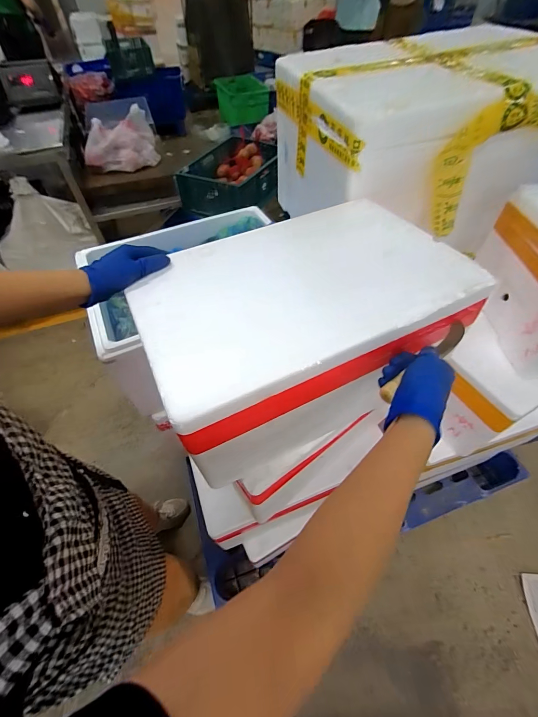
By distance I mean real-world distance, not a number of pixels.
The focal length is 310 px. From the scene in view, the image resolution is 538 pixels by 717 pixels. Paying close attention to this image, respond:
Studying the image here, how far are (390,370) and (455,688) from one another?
46.58 inches

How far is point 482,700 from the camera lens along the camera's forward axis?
93.9 centimetres

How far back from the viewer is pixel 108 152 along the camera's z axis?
1678mm

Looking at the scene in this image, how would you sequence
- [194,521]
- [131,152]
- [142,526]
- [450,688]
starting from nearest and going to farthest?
[142,526], [450,688], [194,521], [131,152]

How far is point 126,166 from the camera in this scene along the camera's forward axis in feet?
5.465

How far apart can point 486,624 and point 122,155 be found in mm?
2536

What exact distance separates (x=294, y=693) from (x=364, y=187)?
0.666 meters

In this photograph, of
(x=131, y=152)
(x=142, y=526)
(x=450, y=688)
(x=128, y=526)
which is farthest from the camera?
(x=131, y=152)

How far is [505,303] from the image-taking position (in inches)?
25.68

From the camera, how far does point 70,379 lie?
5.461ft

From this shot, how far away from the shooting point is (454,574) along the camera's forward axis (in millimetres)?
1127

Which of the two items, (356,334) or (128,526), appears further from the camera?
(128,526)

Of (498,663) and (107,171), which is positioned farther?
(107,171)

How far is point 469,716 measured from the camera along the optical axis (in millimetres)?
943

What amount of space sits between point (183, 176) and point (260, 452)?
176.4 cm

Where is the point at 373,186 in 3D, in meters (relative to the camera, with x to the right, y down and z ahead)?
(0.193, -0.319, 0.581)

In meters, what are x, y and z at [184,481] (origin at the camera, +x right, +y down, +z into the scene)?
(-0.350, 0.510, 1.307)

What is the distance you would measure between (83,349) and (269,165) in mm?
1514

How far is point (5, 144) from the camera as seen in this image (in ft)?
4.874

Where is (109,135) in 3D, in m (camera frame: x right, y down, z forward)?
(-0.840, -1.172, 1.651)

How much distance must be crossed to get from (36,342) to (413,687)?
2.205 meters

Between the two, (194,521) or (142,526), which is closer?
(142,526)

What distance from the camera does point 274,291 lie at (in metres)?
0.430
